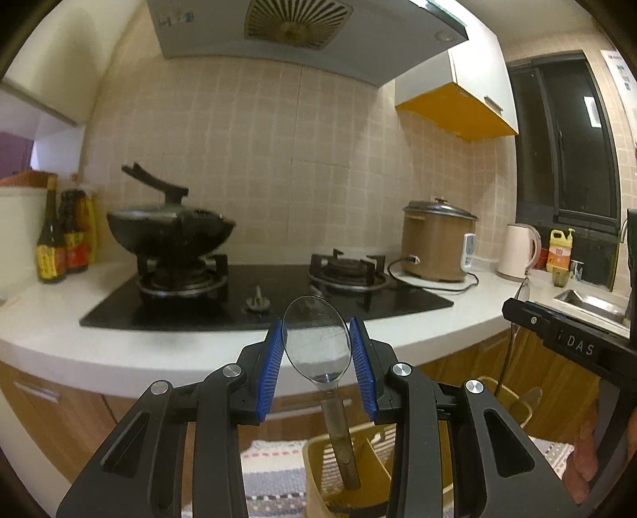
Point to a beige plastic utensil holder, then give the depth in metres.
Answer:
(319, 466), 0.119 metres

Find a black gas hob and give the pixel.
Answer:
[259,291]

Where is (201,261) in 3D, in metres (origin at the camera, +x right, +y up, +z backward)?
(-0.265, 0.007, -0.511)

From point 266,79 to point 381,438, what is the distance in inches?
38.37

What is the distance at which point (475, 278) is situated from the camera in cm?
76.1

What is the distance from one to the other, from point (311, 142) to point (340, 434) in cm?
85.7

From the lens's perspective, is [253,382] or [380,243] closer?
[253,382]

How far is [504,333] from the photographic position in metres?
0.485

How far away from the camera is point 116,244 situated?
609 millimetres

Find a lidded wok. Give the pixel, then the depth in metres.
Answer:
(171,231), 0.343 metres

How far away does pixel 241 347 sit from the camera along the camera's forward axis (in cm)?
28.5

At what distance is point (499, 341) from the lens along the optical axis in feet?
1.591

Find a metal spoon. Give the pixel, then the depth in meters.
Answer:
(317, 343), 0.112 meters

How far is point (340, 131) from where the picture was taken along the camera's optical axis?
811 mm

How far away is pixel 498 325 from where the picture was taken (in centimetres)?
43.3

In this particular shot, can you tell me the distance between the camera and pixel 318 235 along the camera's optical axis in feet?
2.853

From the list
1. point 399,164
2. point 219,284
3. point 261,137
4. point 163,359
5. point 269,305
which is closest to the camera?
point 163,359

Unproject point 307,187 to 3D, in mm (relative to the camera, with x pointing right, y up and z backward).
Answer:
(-36, 264, -819)

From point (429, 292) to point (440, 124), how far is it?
2.969 ft

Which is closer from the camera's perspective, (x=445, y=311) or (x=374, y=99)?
(x=445, y=311)

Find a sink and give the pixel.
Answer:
(589, 303)

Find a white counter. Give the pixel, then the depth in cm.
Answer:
[120, 347], 22.1 cm

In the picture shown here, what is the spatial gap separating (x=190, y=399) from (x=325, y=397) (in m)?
0.072
